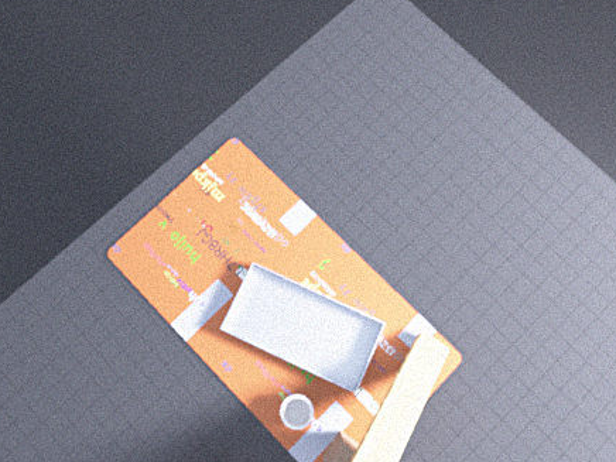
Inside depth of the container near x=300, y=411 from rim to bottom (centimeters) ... 1.9 centimetres
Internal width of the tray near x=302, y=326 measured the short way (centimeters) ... 9.5 centimetres
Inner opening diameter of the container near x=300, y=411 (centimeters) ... 3.5 centimetres
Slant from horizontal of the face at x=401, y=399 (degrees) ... 31°
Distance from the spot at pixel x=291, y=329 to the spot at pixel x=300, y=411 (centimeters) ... 10.7 centimetres
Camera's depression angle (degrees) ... 77°
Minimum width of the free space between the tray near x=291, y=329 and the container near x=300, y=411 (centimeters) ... 3.1 centimetres
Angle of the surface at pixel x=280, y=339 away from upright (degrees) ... 90°
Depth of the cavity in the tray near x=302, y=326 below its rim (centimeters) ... 1.6 centimetres
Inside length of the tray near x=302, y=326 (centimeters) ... 19.3 centimetres
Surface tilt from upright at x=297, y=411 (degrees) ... 90°
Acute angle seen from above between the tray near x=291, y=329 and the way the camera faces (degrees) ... 63°
